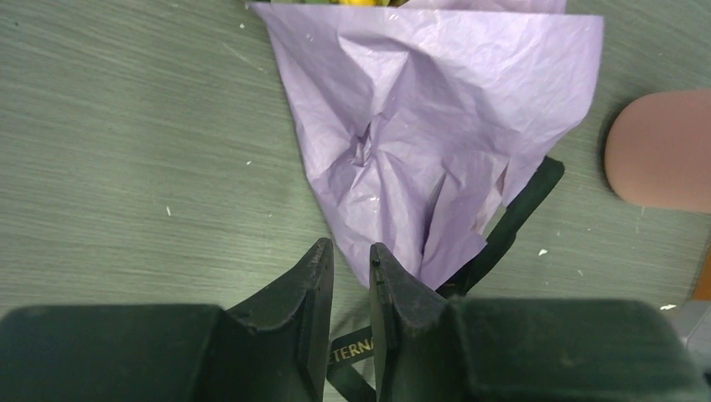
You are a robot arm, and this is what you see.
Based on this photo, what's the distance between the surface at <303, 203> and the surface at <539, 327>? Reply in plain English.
Around 27.7 cm.

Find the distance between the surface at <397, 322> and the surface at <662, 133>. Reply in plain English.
The distance is about 39.8 cm.

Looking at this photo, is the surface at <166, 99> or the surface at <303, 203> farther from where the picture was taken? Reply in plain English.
The surface at <303, 203> is further.

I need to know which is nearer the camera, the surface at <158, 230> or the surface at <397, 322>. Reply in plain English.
The surface at <397, 322> is nearer.

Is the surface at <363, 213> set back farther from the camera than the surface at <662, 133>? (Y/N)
N

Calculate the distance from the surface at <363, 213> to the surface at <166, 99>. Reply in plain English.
I'd say 16.6 cm.

